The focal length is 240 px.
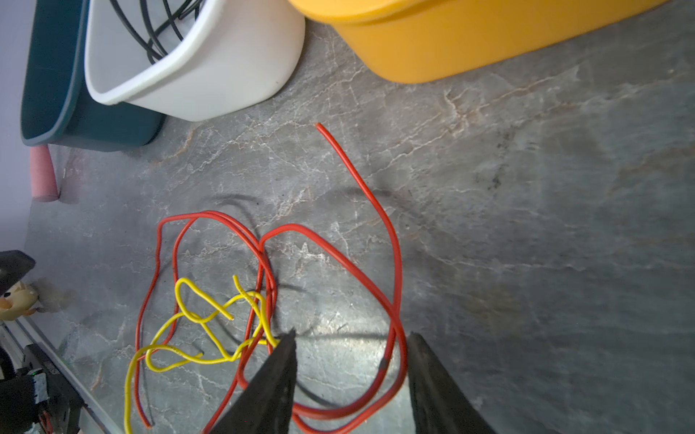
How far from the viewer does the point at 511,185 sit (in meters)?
0.104

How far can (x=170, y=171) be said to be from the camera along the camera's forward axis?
232 millimetres

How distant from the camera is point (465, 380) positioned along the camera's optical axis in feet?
0.350

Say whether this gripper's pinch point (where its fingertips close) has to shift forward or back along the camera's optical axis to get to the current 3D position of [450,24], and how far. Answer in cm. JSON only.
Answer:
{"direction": "back", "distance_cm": 1.7}

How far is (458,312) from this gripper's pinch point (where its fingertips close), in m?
0.052

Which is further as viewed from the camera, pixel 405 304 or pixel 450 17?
pixel 405 304

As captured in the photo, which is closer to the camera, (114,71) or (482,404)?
(482,404)

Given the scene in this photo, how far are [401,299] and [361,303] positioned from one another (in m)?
0.023

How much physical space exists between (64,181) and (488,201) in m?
0.570

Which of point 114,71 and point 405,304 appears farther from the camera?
point 114,71

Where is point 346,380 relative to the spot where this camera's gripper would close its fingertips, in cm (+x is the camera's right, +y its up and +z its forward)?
(-0.2, -3.7, 3.8)

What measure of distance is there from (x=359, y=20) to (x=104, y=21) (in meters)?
0.231

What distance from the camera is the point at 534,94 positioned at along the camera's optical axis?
0.103 m

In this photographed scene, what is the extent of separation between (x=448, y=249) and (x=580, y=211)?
0.165 feet

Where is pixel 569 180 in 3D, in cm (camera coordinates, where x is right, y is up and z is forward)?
(8.6, 1.0, 9.6)

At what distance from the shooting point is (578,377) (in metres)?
0.090

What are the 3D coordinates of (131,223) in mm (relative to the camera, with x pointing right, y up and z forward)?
(-236, -15, 261)

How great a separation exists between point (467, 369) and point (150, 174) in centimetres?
31.2

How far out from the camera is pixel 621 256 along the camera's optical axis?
8.7 centimetres

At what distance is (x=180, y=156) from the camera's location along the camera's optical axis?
227mm

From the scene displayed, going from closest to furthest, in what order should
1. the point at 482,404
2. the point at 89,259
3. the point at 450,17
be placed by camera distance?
the point at 450,17 → the point at 482,404 → the point at 89,259

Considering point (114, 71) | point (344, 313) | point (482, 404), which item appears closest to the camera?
point (482, 404)

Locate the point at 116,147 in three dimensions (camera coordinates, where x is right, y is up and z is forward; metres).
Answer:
(-0.237, 0.058, 0.245)

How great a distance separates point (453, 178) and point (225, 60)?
129mm

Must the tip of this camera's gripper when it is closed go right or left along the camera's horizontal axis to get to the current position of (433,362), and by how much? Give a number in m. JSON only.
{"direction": "right", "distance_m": 0.026}

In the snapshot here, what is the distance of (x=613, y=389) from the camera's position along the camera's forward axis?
0.086 meters

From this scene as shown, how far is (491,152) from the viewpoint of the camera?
0.358 feet
